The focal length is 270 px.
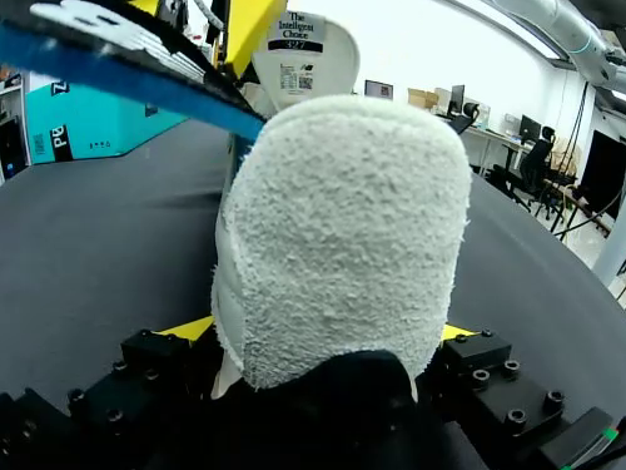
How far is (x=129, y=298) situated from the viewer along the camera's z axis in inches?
5.24

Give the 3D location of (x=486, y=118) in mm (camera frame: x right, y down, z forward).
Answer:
(2516, -1651, 2953)

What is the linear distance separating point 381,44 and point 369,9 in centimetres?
49.6

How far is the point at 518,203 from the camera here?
2527mm

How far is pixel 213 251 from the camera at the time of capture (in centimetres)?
18.6

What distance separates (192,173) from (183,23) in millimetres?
2587

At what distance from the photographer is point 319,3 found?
2192mm

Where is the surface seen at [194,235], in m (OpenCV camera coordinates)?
(-0.096, 0.001, 0.199)

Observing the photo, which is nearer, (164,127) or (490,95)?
(164,127)

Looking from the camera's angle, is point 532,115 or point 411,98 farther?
point 532,115

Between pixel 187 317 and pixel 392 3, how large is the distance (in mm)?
3692

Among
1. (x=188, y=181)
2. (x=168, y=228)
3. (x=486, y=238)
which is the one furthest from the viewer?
(x=188, y=181)

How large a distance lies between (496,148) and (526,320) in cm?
438.4

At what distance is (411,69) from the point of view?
105.72 inches

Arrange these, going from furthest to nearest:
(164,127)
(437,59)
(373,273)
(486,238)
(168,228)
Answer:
(437,59) > (164,127) > (486,238) > (168,228) > (373,273)

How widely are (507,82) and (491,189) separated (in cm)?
420.7

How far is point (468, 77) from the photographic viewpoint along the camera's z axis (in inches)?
107.66

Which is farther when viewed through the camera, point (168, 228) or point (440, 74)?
point (440, 74)

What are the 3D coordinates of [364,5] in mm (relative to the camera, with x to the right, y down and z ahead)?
(612, -2718, 2224)

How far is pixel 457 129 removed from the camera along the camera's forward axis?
203.8cm

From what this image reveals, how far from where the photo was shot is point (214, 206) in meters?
0.242

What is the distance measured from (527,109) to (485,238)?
15.941ft

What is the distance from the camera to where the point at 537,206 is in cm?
280.3
